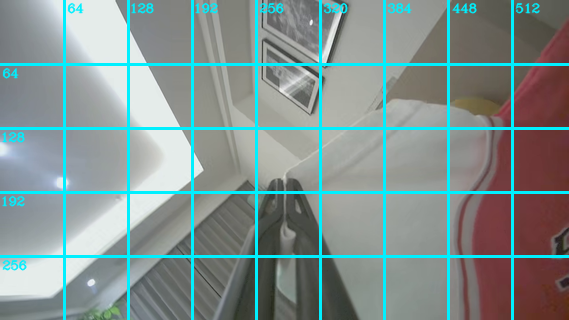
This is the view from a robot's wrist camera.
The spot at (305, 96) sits 1.80 m from the camera.
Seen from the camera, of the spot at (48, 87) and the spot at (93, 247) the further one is the spot at (93, 247).
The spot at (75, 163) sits 1.77 m from the camera.
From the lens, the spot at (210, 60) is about 1.93 m away.
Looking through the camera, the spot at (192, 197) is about 3.46 m away.
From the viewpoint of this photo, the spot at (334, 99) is 1.66 m away.
